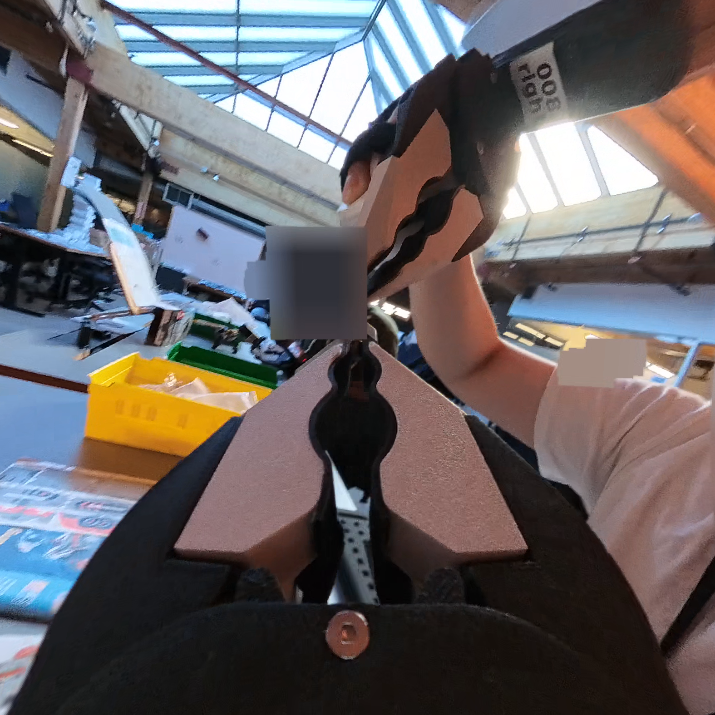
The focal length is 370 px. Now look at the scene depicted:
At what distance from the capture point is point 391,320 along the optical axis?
1.297ft

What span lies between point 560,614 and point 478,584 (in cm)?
1.2

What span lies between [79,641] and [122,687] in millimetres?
14

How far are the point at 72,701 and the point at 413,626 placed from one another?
4.3cm

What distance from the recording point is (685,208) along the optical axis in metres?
4.55

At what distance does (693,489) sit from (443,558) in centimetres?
38.5

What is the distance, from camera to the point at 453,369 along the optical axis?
452 mm

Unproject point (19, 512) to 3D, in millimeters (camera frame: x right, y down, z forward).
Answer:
(-354, 165, 375)

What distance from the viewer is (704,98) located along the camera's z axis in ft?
9.00

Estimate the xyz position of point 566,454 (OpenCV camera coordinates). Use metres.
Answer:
(0.234, 0.111, 0.400)

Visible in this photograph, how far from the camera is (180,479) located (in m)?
0.08

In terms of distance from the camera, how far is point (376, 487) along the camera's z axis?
0.07 m

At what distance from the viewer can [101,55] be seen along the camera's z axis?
5.17m

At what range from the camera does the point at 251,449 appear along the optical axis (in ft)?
0.28

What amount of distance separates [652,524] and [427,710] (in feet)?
1.31

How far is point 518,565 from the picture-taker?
0.06 meters

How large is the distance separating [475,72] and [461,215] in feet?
0.24

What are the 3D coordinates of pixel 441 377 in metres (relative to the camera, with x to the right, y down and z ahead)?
(0.111, 0.029, 0.478)
